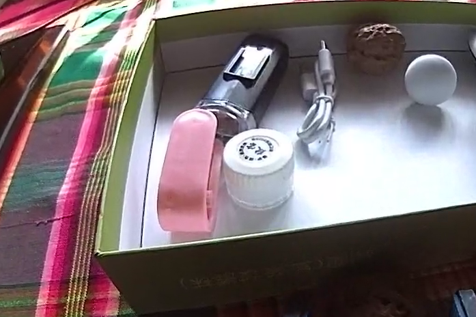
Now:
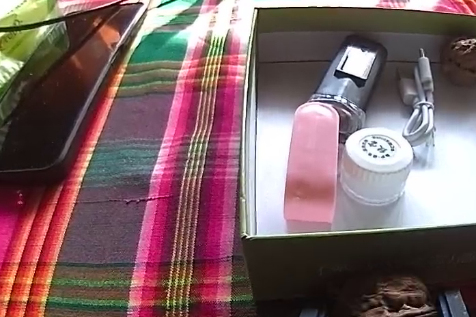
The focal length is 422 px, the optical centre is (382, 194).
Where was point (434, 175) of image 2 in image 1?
[328, 172]
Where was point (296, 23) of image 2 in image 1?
[197, 29]
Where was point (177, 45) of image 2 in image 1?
[93, 63]
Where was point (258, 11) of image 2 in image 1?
[156, 22]
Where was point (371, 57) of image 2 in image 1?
[265, 55]
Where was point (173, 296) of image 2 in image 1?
[70, 312]
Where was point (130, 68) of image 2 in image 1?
[49, 91]
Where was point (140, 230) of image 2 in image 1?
[46, 250]
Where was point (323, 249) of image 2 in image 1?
[174, 259]
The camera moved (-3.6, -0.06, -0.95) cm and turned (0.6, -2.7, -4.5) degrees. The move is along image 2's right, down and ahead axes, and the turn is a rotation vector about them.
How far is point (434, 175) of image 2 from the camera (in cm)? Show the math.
Same point in image 1: (328, 172)
Lens distortion: small
With the camera's turn undone = (328, 172) rotated by (-0.6, 2.7, 4.5) degrees = (350, 173)
Shift in x = 350 - 434 = -84 px
Pixels from centre = 350 - 382 = -32 px
Depth = (focal length × move right - pixels from centre × move ahead) / shift = (422 × (-3.6) - (-32) × (-0.95)) / (-84) = (-1519.2 - 30.4) / (-84) = -1549.6 / (-84) = 18.4 cm
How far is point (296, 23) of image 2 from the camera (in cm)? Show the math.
Same point in image 1: (197, 29)
Lens distortion: too large to triangulate
Estimated depth ≈ 20.6 cm
